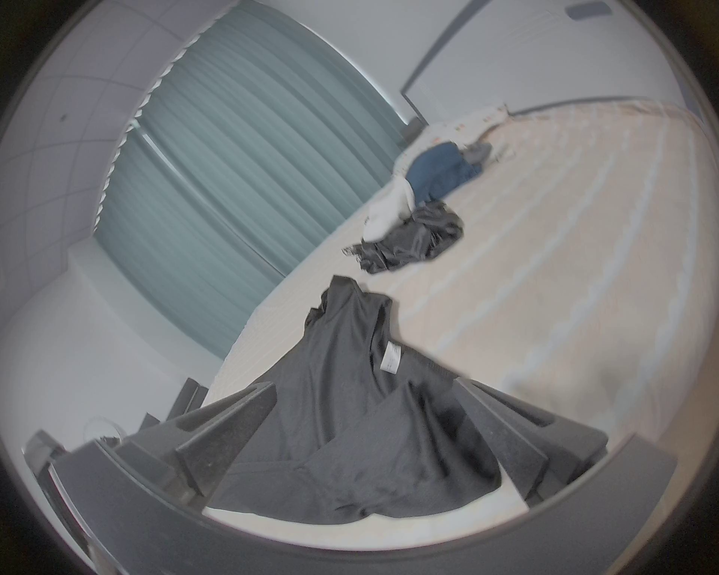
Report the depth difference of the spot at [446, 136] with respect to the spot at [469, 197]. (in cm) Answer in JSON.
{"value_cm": 22.0}

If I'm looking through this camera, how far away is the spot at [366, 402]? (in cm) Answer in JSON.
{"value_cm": 20.4}

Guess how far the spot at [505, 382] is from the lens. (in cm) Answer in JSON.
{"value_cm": 12.3}

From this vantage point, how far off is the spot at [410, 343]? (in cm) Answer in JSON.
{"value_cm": 22.7}

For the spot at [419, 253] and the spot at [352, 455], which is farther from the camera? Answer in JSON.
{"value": "spot at [419, 253]"}

